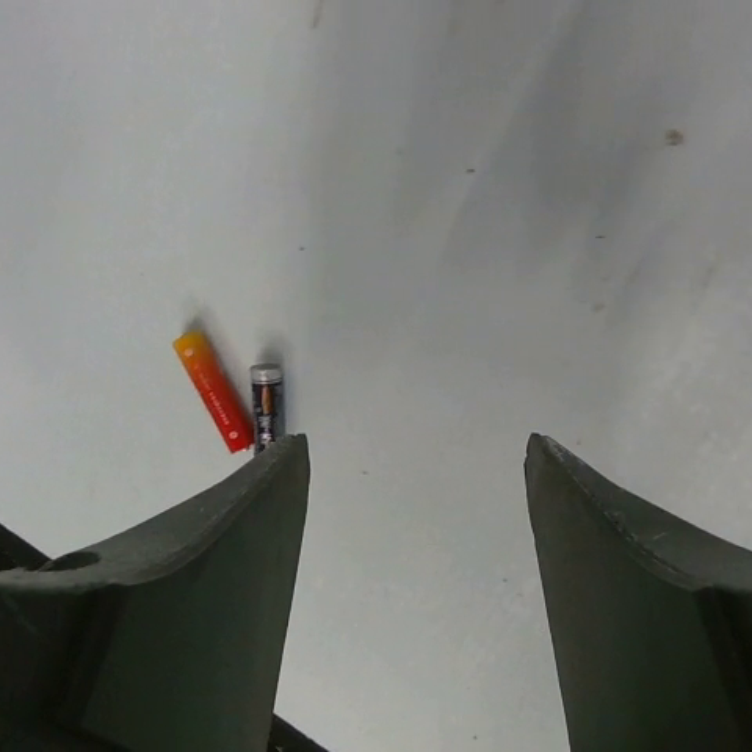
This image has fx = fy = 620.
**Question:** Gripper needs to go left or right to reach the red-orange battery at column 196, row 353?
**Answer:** Left.

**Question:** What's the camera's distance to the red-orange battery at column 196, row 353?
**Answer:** 20.4 cm.

